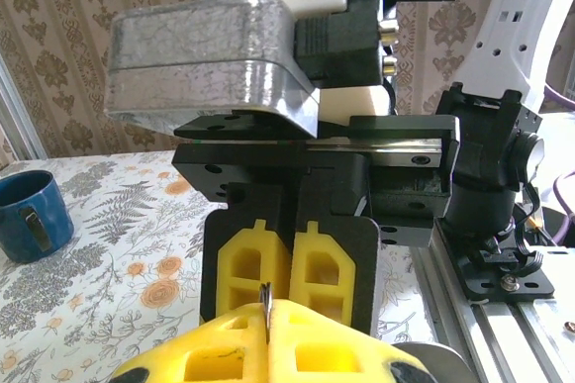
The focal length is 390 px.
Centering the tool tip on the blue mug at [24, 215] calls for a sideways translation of 26.9 cm to the left.
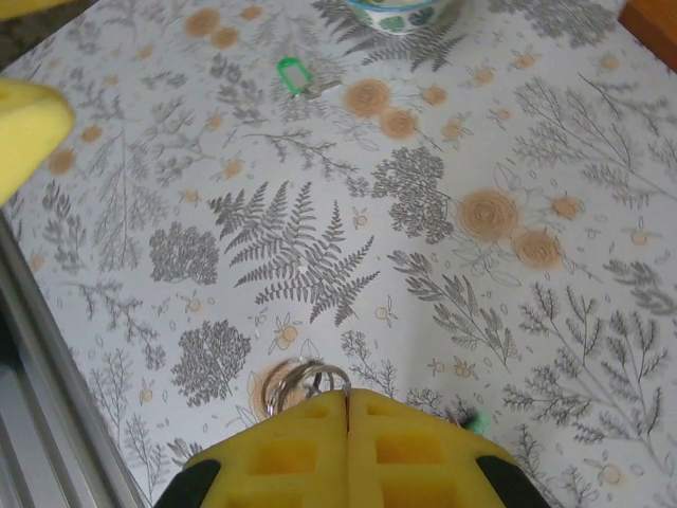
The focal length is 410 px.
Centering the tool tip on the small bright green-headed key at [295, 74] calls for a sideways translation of 4.1 cm to the left.
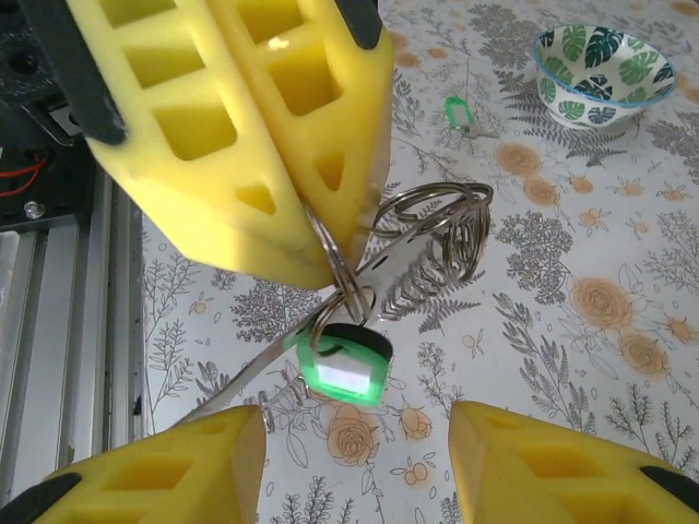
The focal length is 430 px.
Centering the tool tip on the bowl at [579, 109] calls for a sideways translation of 19.6 cm to the right.
